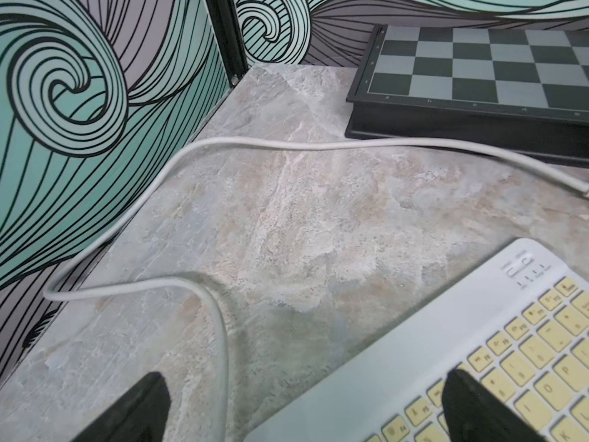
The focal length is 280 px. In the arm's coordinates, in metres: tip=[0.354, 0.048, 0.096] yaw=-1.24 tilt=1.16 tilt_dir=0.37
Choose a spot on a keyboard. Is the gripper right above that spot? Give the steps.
Keyboard: at (587, 375)
Where the gripper would land: (318, 422)
Offset right in the picture ~ 0.162 m
Offset up in the picture ~ 0.019 m
Picture right, in the arm's axes = (cos(yaw), sin(yaw)) = (cos(-1.24), sin(-1.24)) = (0.325, -0.946)
Picture up, in the arm's axes = (-sin(yaw), cos(yaw)) = (0.946, 0.325)
Move = offset right * picture right + offset up * picture up = 0.162 * (0.325, -0.946) + 0.019 * (0.946, 0.325) = (0.071, -0.147) m
Target = tip + move = (0.354, 0.048) + (0.071, -0.147) = (0.425, -0.099) m
Length of the move = sqrt(0.071**2 + (-0.147)**2) = 0.163 m
Lined up (within 0.02 m)? 0.163 >= 0.02, so no
